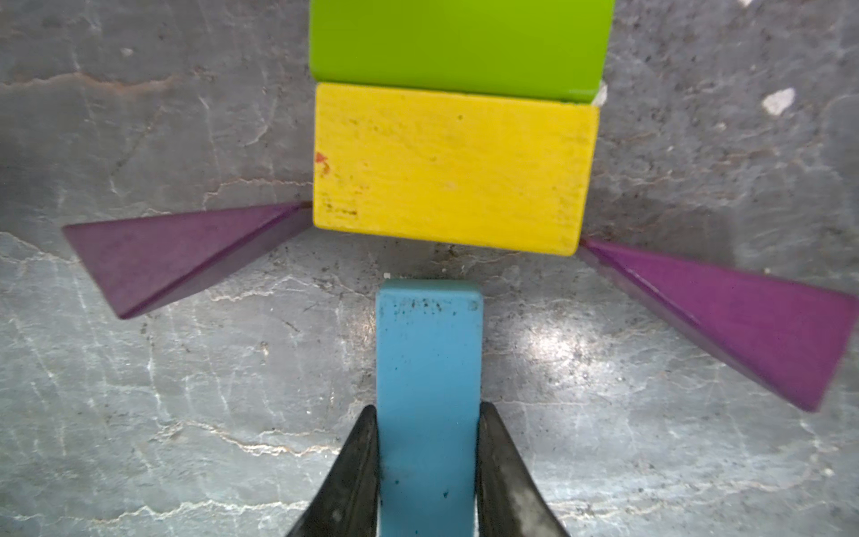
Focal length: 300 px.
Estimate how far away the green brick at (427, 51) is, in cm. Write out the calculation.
True size ≈ 6.0 cm
Endpoints: (309, 51), (605, 51)
Size in pixels = 605 − 309 = 296 px
Depth = focal length × true size ÷ size in pixels = 300 × 6.0 ÷ 296 = 6.1 cm
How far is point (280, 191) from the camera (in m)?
0.097
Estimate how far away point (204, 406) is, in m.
0.112
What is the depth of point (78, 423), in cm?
11.7
